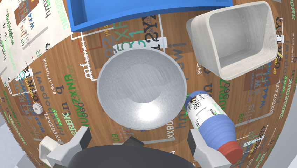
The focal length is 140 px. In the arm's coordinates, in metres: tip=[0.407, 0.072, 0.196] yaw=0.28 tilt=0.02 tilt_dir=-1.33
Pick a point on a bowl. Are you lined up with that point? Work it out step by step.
Bowl: pixel (141, 88)
Where the gripper would land: (142, 90)
Error right in the picture: about -0.002 m
Error up in the picture: about 0.004 m
Picture right, in the arm's axes = (cos(yaw), sin(yaw)) = (cos(0.28), sin(0.28)) = (0.961, 0.276)
Picture up, in the arm's axes = (-sin(yaw), cos(yaw)) = (-0.276, 0.961)
Move = error right * picture right + error up * picture up = -0.002 * (0.961, 0.276) + 0.004 * (-0.276, 0.961) = (-0.003, 0.003) m
New position = tip + move = (0.407, 0.072) + (-0.003, 0.003) = (0.404, 0.075) m
Distance to move = sqrt((-0.003)^2 + 0.003^2) = 0.004 m
Lined up (within 0.02 m)? 0.004 < 0.02, so yes
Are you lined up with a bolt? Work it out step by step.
Bolt: pixel (280, 55)
Where the gripper would land: (142, 90)
Error right in the picture: about 0.290 m
Error up in the picture: about 0.081 m
Picture right, in the arm's axes = (cos(yaw), sin(yaw)) = (cos(0.28), sin(0.28)) = (0.961, 0.276)
Picture up, in the arm's axes = (-sin(yaw), cos(yaw)) = (-0.276, 0.961)
Move = error right * picture right + error up * picture up = 0.290 * (0.961, 0.276) + 0.081 * (-0.276, 0.961) = (0.256, 0.158) m
New position = tip + move = (0.407, 0.072) + (0.256, 0.158) = (0.663, 0.230) m
Distance to move = sqrt(0.256^2 + 0.158^2) = 0.301 m
Lined up (within 0.02 m)? 0.301 >= 0.02, so no
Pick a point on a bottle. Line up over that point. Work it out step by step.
Bottle: pixel (213, 124)
Where the gripper would land: (142, 90)
Error right in the picture: about 0.084 m
Error up in the picture: about -0.005 m
Picture right, in the arm's axes = (cos(yaw), sin(yaw)) = (cos(0.28), sin(0.28)) = (0.961, 0.276)
Picture up, in the arm's axes = (-sin(yaw), cos(yaw)) = (-0.276, 0.961)
Move = error right * picture right + error up * picture up = 0.084 * (0.961, 0.276) + (-0.005) * (-0.276, 0.961) = (0.082, 0.018) m
New position = tip + move = (0.407, 0.072) + (0.082, 0.018) = (0.489, 0.090) m
Distance to move = sqrt(0.082^2 + 0.018^2) = 0.084 m
Lined up already (within 0.02 m)? 0.084 >= 0.02, so no
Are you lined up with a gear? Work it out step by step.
Gear: pixel (37, 108)
Where the gripper would land: (142, 90)
Error right in the picture: about -0.242 m
Error up in the picture: about -0.049 m
Picture right, in the arm's axes = (cos(yaw), sin(yaw)) = (cos(0.28), sin(0.28)) = (0.961, 0.276)
Picture up, in the arm's axes = (-sin(yaw), cos(yaw)) = (-0.276, 0.961)
Move = error right * picture right + error up * picture up = -0.242 * (0.961, 0.276) + (-0.049) * (-0.276, 0.961) = (-0.219, -0.114) m
New position = tip + move = (0.407, 0.072) + (-0.219, -0.114) = (0.188, -0.042) m
Distance to move = sqrt((-0.219)^2 + (-0.114)^2) = 0.247 m
Lined up (within 0.02 m)? 0.247 >= 0.02, so no
